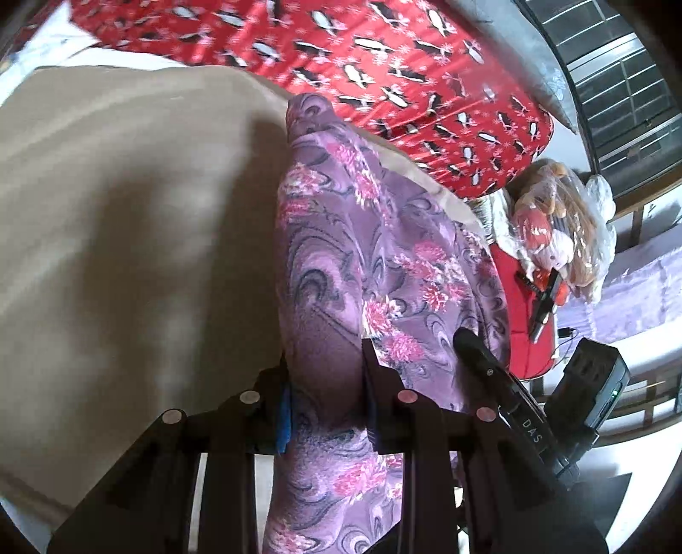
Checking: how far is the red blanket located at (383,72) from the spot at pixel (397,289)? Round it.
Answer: 38 cm
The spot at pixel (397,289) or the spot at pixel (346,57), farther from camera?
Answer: the spot at pixel (346,57)
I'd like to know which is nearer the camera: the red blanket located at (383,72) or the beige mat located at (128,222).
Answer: the beige mat
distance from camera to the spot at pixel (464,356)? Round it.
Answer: 18 cm
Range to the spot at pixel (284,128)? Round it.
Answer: 29 cm
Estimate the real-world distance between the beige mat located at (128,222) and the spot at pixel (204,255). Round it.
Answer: 8 cm
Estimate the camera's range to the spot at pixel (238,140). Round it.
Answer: 25 cm
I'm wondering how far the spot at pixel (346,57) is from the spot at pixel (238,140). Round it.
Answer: 24 cm
